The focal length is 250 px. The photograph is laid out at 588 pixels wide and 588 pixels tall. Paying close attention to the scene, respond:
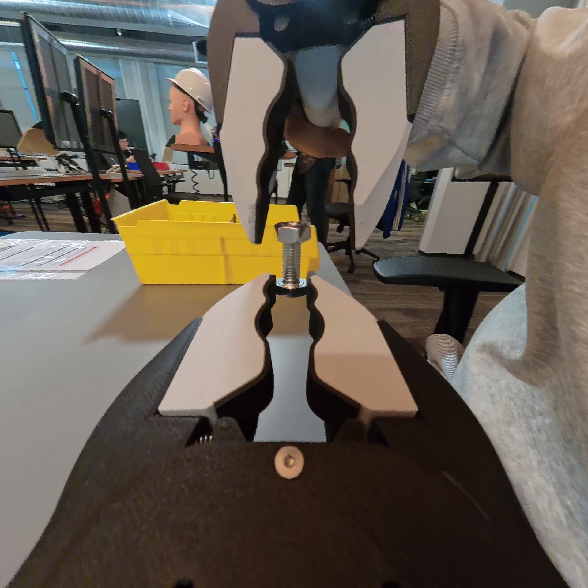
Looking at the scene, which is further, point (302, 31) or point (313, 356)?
point (302, 31)

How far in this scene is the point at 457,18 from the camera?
0.159 m

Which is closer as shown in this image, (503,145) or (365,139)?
(365,139)

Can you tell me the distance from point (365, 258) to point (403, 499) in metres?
2.840

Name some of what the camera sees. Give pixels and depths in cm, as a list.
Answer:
- black office chair (445, 277): 38.9 cm
- grey table (63, 334): 27.5 cm
- nut (289, 283): 13.0 cm
- yellow bin (203, 245): 36.1 cm

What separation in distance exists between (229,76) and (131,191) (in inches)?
56.27

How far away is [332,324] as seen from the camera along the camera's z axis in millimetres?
91

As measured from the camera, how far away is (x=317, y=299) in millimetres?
106

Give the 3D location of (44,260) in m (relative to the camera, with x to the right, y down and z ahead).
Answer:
(-0.465, -0.063, 0.460)

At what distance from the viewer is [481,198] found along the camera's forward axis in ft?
8.321

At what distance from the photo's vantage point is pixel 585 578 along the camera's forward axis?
130 millimetres

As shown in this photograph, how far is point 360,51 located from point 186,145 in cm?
167.7

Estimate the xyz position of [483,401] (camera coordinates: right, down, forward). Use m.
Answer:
(0.161, 0.092, 0.210)

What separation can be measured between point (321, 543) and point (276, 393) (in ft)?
0.613

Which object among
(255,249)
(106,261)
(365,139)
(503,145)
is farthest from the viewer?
(106,261)

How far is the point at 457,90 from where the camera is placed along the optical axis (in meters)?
0.186

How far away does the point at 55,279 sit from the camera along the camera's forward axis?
1.290 ft

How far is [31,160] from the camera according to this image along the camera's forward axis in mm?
2618
